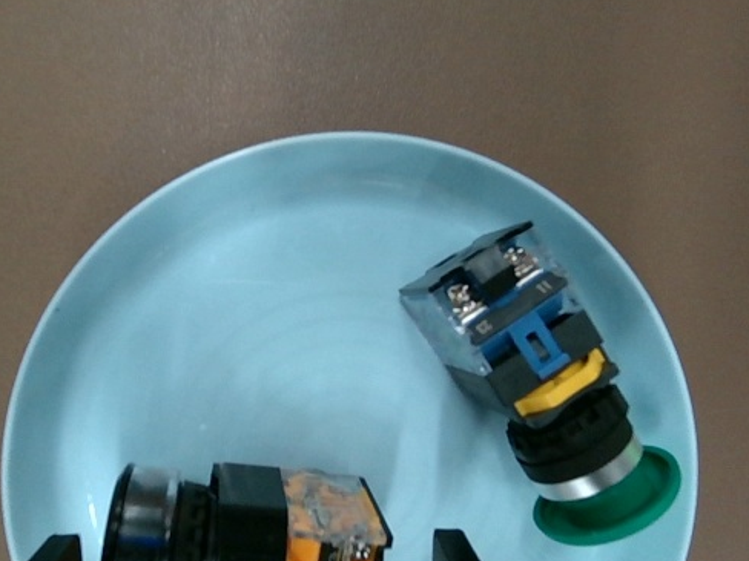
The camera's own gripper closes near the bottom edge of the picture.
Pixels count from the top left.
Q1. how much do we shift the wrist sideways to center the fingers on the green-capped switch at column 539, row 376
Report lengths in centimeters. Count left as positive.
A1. -6.6

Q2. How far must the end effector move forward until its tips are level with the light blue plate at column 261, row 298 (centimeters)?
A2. 1.3

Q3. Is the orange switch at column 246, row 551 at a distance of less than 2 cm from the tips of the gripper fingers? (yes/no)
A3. no

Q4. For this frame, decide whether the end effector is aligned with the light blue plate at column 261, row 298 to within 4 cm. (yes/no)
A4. no

